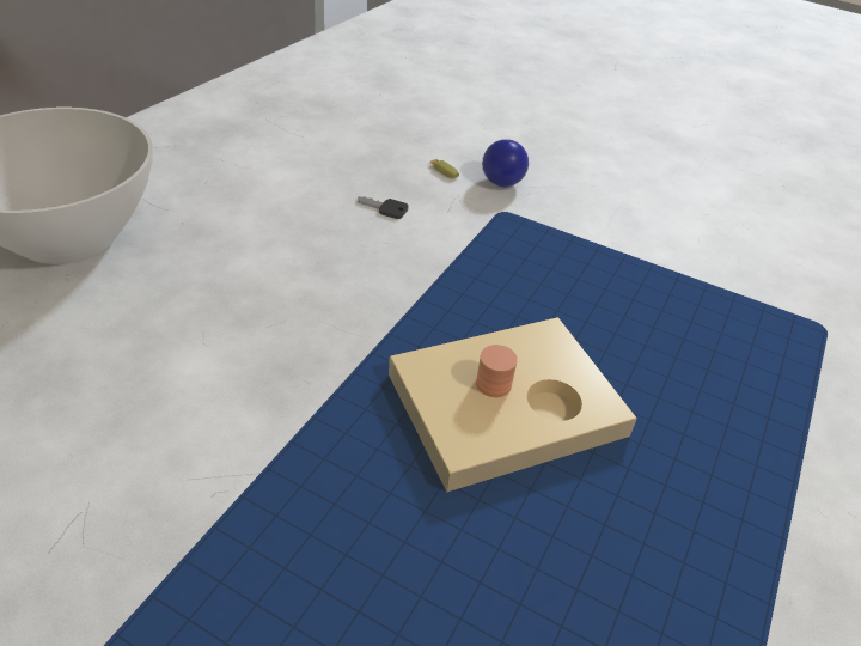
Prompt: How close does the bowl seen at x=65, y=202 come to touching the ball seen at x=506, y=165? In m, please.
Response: 0.263 m

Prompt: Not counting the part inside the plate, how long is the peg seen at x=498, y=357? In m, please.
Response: 0.022 m

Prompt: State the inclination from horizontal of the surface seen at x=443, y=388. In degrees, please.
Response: 0 degrees

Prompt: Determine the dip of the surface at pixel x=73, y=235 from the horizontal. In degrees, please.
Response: 63 degrees

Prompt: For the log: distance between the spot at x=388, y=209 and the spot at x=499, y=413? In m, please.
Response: 0.234 m

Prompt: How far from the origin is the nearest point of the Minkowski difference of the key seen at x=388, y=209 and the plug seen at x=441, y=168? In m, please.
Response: 0.060 m

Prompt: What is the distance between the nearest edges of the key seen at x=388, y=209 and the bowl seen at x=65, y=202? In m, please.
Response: 0.160 m

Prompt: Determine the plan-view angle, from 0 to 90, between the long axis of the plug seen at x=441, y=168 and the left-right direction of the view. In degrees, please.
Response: 50 degrees

